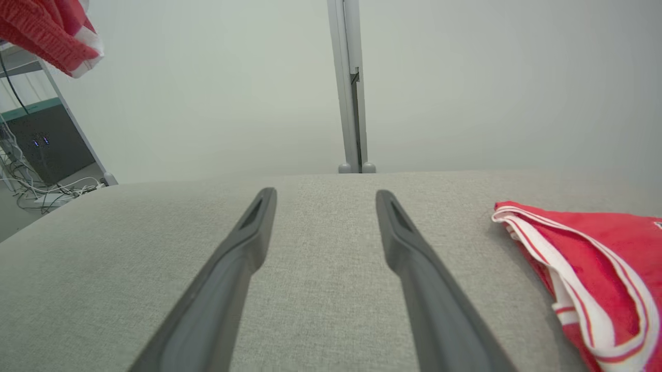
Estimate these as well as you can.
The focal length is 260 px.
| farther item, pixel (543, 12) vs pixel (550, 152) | pixel (550, 152) |
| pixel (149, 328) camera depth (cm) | 22.4 |
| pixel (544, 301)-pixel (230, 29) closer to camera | pixel (544, 301) |
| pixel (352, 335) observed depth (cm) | 19.6 |
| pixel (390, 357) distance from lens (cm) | 17.9 |
